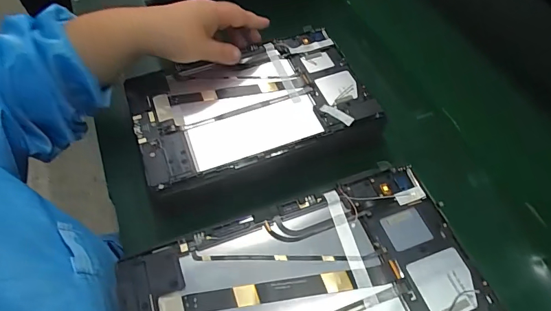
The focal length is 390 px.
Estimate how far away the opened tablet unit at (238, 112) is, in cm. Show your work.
Endpoints: (138, 148), (365, 88)
True size ≈ 24.2 cm
Apparent size = √((365 − 138)² + (148 − 88)²) = 235 px
Depth = focal length × true size ÷ apparent size = 390 × 24.2 ÷ 235 = 40.2 cm
